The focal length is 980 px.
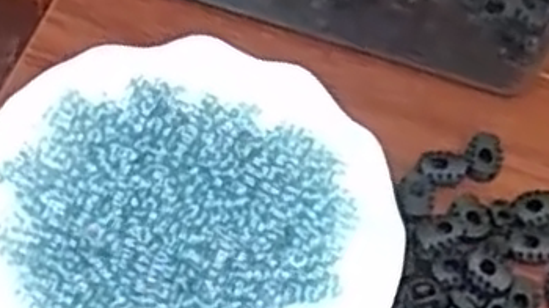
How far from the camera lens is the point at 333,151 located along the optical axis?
43.6 centimetres

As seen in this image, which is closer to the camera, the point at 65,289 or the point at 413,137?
the point at 65,289

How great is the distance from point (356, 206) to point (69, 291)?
0.127 metres

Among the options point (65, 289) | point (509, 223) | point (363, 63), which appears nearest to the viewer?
point (65, 289)

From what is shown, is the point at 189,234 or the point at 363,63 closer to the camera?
the point at 189,234

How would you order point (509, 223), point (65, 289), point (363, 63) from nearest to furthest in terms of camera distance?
point (65, 289) < point (509, 223) < point (363, 63)

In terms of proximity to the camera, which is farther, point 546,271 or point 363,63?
point 363,63

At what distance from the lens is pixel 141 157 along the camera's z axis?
0.425 metres

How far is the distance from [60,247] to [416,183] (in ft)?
0.528

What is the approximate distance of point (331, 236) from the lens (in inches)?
16.43

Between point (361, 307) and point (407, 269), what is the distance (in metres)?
0.030

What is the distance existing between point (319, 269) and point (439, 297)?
0.174ft

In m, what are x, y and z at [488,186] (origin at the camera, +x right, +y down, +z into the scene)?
(0.098, 0.015, 0.449)

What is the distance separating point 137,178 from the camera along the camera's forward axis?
42.0 centimetres

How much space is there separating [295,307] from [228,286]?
0.030 meters

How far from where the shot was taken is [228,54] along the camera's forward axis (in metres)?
0.458

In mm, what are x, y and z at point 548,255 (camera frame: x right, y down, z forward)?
(121, 45, 431)

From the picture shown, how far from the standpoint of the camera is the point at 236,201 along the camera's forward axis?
41.6cm

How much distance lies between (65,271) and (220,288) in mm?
65

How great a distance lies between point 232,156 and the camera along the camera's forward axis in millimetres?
426

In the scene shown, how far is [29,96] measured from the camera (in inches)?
17.14

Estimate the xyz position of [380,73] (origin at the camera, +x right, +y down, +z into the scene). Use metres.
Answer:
(0.053, -0.040, 0.491)

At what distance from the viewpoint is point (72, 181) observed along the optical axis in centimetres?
42.0
